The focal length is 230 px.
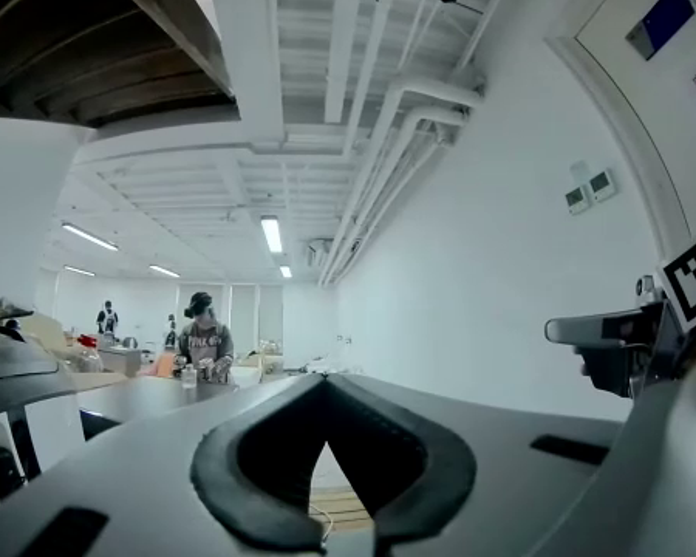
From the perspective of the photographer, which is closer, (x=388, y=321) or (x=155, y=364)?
(x=388, y=321)

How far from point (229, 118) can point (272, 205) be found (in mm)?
1501

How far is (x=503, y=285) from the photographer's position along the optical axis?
40.84 inches

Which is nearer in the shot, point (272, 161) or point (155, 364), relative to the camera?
point (272, 161)

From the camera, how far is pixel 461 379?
1.350 m

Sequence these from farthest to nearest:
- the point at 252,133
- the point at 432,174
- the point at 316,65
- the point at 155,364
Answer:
the point at 155,364
the point at 432,174
the point at 252,133
the point at 316,65

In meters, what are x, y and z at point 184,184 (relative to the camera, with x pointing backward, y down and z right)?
(-2.104, -1.029, -1.803)

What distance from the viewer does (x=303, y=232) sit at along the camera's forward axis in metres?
3.793

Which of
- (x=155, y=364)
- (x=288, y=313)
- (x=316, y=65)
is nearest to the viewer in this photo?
(x=316, y=65)

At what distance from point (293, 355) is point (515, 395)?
4.822 meters

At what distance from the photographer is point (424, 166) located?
1.706 metres

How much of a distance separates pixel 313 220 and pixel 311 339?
118.68 inches

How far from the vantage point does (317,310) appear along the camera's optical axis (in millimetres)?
5439

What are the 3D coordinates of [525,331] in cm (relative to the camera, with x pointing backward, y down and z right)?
(-90.5, 24.2, 77.5)

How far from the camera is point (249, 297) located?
5318 mm

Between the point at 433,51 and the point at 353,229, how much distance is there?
1.941m

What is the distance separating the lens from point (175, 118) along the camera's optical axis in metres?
1.092

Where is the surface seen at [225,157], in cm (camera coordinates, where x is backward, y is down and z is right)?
(-159.9, -99.1, -99.4)

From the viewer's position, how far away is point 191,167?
1832 millimetres

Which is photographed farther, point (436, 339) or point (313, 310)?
point (313, 310)

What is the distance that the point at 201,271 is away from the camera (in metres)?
4.534

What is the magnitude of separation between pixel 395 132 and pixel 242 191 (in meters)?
1.583

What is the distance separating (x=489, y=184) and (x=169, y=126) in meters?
1.957
